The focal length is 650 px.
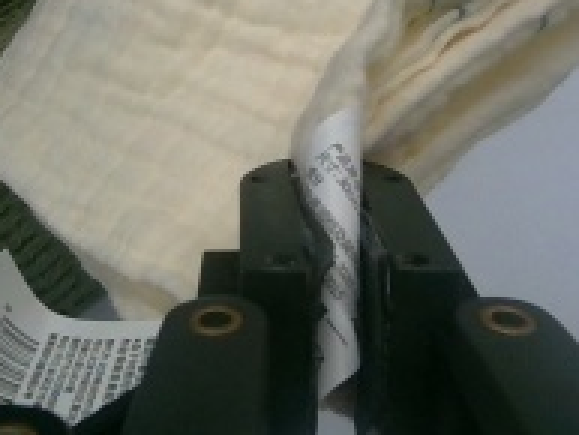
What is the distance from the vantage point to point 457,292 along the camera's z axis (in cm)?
7.8

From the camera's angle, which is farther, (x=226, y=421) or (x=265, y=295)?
(x=265, y=295)

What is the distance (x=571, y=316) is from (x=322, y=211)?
8.37 inches

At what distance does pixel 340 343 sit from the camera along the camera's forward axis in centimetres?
8.5

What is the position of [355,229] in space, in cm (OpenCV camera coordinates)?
(0.9, 0.2, 9.2)

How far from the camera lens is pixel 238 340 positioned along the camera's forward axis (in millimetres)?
70

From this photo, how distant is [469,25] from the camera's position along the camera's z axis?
114 mm

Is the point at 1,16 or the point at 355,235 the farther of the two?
the point at 1,16

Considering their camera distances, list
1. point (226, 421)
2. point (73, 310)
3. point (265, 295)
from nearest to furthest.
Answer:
point (226, 421) < point (265, 295) < point (73, 310)

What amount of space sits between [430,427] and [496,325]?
0.018m

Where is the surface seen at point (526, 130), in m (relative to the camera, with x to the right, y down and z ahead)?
(0.118, -0.044, 0.328)

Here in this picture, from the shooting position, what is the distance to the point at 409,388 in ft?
0.263

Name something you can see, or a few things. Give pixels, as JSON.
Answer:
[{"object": "white barcode label", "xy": [13, 346]}]

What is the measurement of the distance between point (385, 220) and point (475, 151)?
25.3cm

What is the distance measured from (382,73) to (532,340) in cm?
5.9

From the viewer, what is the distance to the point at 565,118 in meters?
0.327

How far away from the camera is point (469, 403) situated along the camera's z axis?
6.8 cm

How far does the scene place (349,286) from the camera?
0.088 metres
